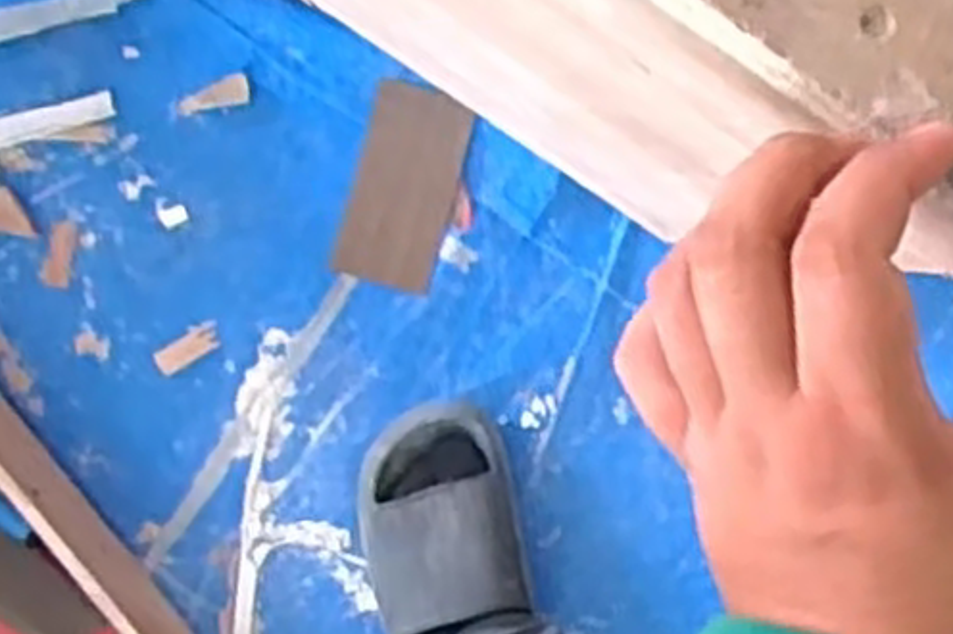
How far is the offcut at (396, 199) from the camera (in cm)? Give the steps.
Edge pixels: (431, 87), (377, 284)
Actual size ≈ 15.7 cm
Apparent size = √((431 - 377)² + (284 - 87)²) = 204 px
Focal length ≈ 1400 px
Distance = focal length · actual size / apparent size = 1400 · 15.7 / 204 = 107.7 cm
